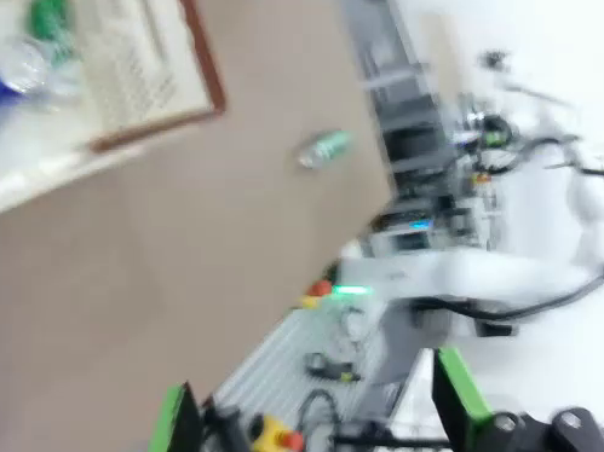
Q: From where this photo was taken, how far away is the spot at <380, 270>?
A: 110.4 cm
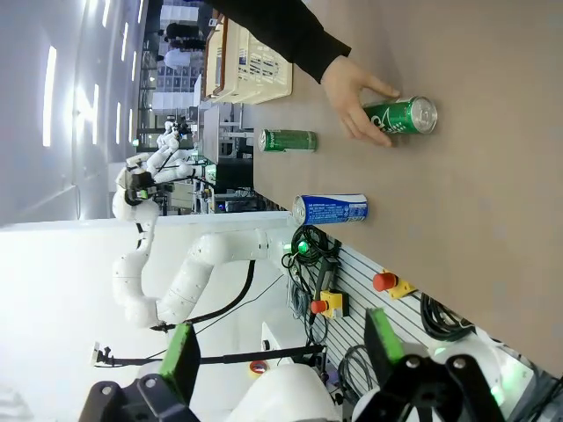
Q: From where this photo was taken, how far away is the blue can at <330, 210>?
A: 54.4 cm
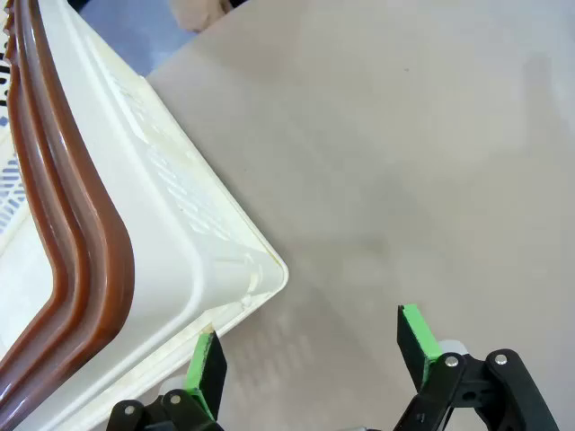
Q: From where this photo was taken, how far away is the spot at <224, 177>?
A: 27.0 cm
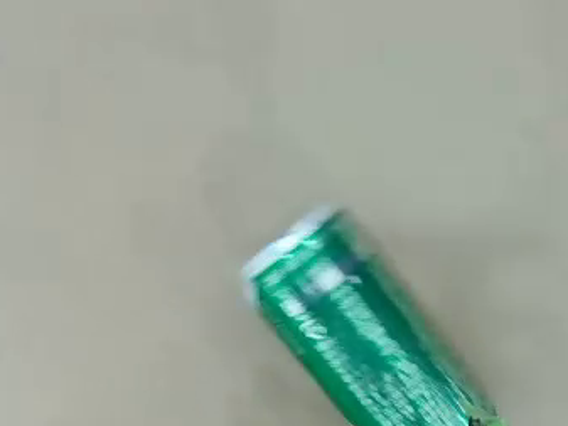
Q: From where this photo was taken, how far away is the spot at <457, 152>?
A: 25.9 cm
